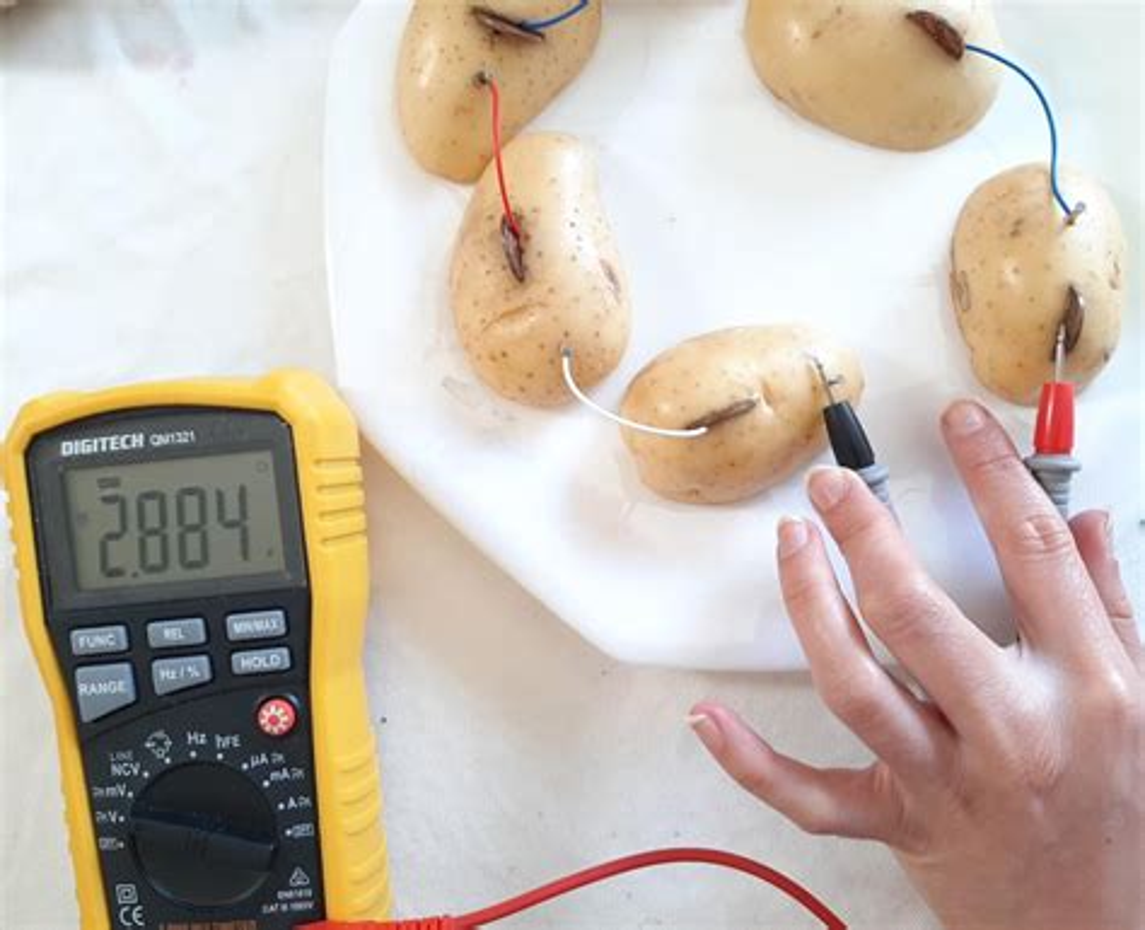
Checking: how far is the black probe located at 851,440 from my camera right now? (in centimeters)
52.4 centimetres.
Say the depth of the spot at pixel 105,303. (in centimeters)
57.4 centimetres or so.
distance camera the potato located at 551,276
(in centimeters)
About 52.5 centimetres from the camera.
For the log: distance between the potato located at 551,276 and the black probe located at 851,440? (in centimeters)
About 9.2 centimetres, straight-line.
distance from camera to the blue wire located at 1049,119? (in centimeters)
The camera is 54.1 centimetres from the blue wire located at 1049,119.
Checking: how far is the spot at pixel 735,230 from my camera right now? (in centimeters)
Depth: 55.6 centimetres.
Estimate depth: the red wire located at 498,158. (in centimeters)
Estimated at 53.7 centimetres.
Quick one: depth of the spot at pixel 312,590? (in centimeters)
Looks like 52.2 centimetres.
